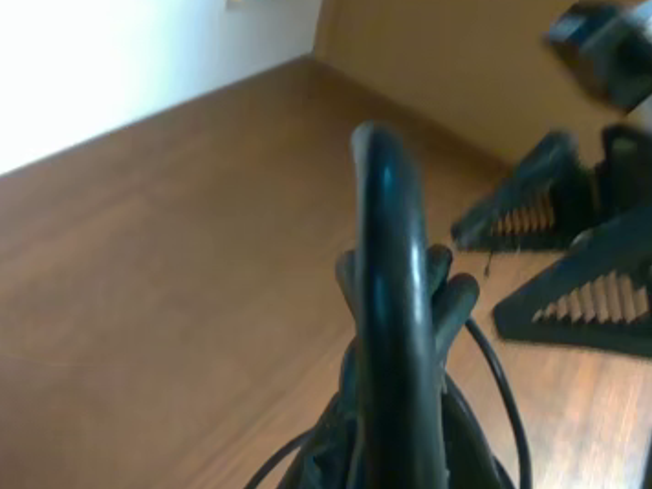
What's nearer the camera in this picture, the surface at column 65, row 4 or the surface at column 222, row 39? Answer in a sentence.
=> The surface at column 65, row 4 sits closer.
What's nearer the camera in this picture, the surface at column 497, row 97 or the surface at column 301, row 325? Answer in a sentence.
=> The surface at column 301, row 325 sits closer.
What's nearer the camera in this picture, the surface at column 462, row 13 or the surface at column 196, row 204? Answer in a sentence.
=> The surface at column 196, row 204 sits closer.
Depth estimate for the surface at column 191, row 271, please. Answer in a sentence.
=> I'd estimate 64.9 centimetres.
